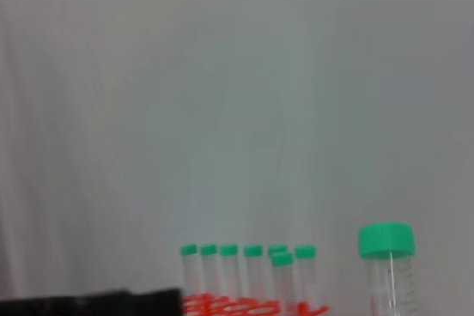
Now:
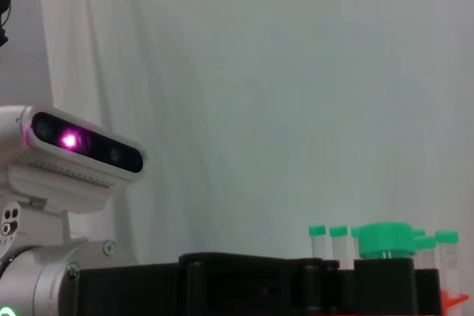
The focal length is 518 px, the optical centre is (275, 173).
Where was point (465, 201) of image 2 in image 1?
[328, 214]
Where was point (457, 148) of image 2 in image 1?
[319, 164]
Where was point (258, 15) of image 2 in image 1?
[127, 29]
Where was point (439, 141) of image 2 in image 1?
[303, 157]
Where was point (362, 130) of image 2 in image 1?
[234, 146]
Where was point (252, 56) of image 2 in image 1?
[123, 70]
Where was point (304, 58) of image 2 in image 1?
[175, 74]
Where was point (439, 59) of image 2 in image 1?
[300, 79]
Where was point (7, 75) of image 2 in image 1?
out of view
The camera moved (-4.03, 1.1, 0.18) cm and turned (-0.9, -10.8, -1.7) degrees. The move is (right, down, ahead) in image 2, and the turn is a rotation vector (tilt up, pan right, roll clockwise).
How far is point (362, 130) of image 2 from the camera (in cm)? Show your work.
In image 1: (234, 146)
Lens distortion: small
Without the rotation = (234, 146) rotated by (0.9, 10.8, 1.7) degrees = (333, 138)
Parallax in x = 333 - 362 = -29 px
Pixels from centre = 333 - 275 = 58 px
Depth = (focal length * move right - pixels from centre * move ahead) / parallax = (518 * (-4.03) - 58 * 0.18) / (-29) = (-2087.54 - 10.44) / (-29) = -2097.98 / (-29) = 72.3 cm
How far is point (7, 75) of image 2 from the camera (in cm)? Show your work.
In image 1: out of view, so can't triangulate
Estimated depth: about 125.2 cm
